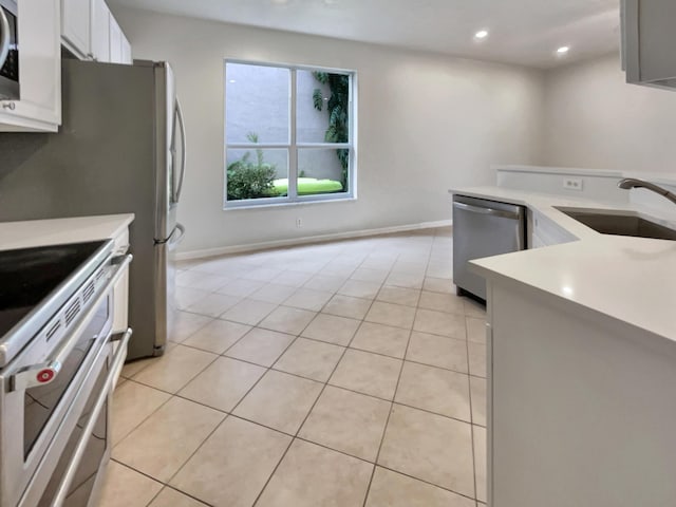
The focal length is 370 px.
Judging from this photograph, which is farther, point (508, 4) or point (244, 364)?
point (508, 4)

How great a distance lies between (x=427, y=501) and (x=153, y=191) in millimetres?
1962

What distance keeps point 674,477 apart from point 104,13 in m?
3.83

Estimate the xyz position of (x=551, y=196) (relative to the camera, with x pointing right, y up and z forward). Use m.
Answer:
(1.51, 0.40, 2.60)

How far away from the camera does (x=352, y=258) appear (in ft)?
14.8

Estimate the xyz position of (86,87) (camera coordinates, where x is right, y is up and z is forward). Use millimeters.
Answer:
(-1304, 861, 1902)

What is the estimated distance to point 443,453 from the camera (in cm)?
147

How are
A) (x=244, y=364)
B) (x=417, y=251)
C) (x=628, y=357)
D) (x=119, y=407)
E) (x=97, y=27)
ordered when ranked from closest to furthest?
(x=628, y=357)
(x=119, y=407)
(x=244, y=364)
(x=97, y=27)
(x=417, y=251)

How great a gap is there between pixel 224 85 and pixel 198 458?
13.8 feet

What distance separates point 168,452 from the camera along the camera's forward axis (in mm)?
1477

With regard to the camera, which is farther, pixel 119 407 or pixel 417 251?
pixel 417 251

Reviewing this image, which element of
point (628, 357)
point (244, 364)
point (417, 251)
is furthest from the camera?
point (417, 251)

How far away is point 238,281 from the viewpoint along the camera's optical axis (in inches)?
143

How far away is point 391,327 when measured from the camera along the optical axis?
2.61 m

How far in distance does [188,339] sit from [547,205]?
2414 millimetres

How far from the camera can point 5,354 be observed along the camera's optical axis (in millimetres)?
614

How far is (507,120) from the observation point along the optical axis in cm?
682

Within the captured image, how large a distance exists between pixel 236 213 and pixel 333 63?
2496 millimetres

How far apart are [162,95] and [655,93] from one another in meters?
6.85

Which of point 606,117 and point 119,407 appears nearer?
point 119,407

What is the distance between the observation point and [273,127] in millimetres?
5027

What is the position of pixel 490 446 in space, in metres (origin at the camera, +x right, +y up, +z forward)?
(0.42, -0.53, 1.00)

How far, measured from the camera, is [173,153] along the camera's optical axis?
2305mm
